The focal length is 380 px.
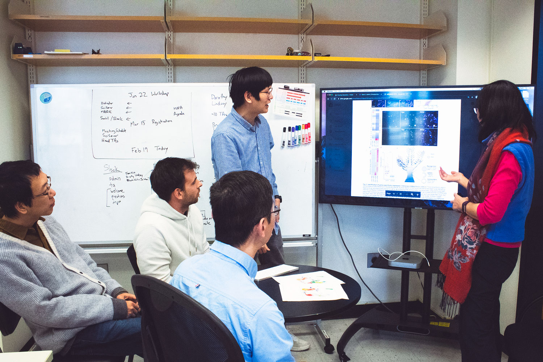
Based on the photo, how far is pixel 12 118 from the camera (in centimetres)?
232

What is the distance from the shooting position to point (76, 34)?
2.49 meters

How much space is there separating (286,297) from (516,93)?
1.30 m

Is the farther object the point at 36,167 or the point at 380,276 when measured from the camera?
the point at 380,276

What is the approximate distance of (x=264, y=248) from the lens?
80.0 inches

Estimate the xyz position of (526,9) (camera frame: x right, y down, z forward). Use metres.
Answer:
(1.47, -0.99, 2.18)

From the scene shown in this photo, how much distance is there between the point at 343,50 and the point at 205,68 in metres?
1.01

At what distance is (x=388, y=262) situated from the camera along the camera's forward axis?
7.78 ft

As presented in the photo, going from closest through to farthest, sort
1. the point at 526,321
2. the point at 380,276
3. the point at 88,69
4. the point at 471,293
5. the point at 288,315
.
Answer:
the point at 288,315 → the point at 471,293 → the point at 526,321 → the point at 88,69 → the point at 380,276

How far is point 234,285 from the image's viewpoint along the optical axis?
824mm

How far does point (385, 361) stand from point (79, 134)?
7.64 feet

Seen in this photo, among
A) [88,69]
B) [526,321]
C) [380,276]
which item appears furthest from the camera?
[380,276]

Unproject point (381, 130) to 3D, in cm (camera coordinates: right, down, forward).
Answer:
(70, -32, 240)

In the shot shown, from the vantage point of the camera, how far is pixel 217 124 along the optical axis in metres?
2.45

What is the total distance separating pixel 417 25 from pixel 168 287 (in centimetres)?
247

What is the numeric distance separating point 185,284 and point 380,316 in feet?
6.47

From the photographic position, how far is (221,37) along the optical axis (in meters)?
2.60

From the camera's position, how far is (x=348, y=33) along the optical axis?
8.73 ft

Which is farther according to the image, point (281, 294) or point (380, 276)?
point (380, 276)

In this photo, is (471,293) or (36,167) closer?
(36,167)

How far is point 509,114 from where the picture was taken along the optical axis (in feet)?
5.34

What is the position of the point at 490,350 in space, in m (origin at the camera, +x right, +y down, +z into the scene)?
(1.00, 0.78, 1.72)

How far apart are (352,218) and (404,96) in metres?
1.00
